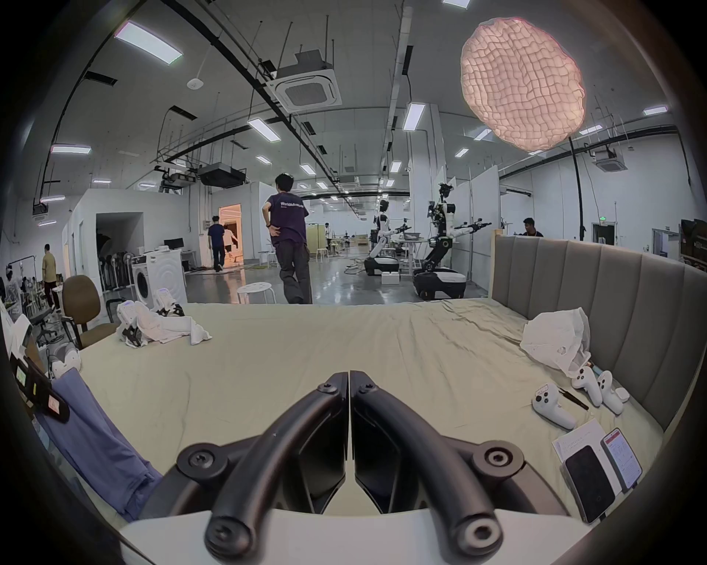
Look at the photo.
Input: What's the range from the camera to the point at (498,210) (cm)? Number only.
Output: 211.1
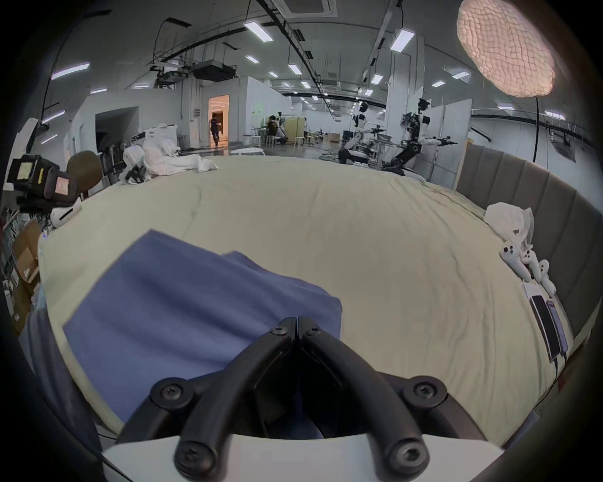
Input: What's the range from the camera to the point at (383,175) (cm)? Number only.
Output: 78.1
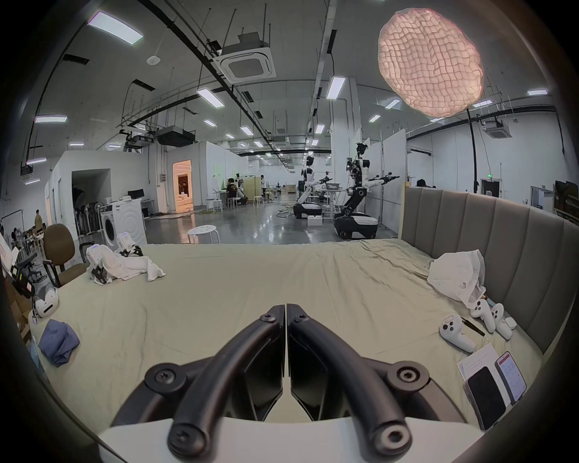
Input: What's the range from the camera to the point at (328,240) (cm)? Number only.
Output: 261.0
